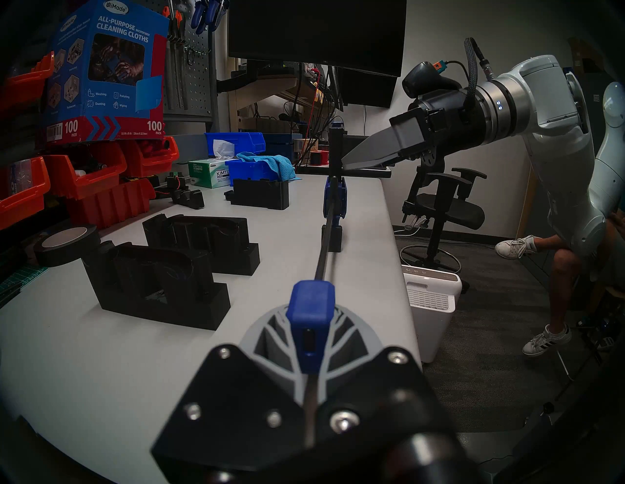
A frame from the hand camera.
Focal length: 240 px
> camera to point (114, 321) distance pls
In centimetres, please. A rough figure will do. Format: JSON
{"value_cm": 19}
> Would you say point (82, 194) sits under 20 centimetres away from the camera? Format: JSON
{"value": false}
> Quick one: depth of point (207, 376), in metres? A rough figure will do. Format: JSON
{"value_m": 0.07}
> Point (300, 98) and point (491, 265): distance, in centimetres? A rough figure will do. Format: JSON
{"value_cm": 214}
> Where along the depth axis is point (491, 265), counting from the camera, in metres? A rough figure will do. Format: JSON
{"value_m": 2.00}
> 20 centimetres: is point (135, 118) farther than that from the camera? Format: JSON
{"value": true}
